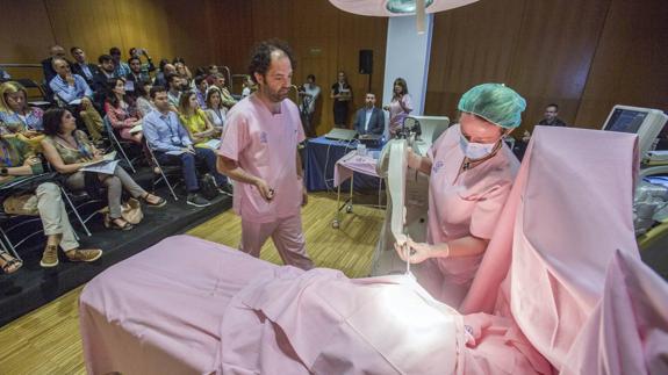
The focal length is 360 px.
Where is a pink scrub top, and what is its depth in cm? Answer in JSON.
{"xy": [465, 200], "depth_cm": 152.7}
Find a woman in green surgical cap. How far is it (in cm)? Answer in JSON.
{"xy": [467, 188], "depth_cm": 152.5}
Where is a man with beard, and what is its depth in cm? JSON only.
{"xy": [268, 159], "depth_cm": 210.8}
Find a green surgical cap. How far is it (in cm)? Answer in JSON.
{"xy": [494, 105], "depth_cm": 142.8}
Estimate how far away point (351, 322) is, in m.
1.217
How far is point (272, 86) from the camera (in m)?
1.947
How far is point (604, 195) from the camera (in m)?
1.017
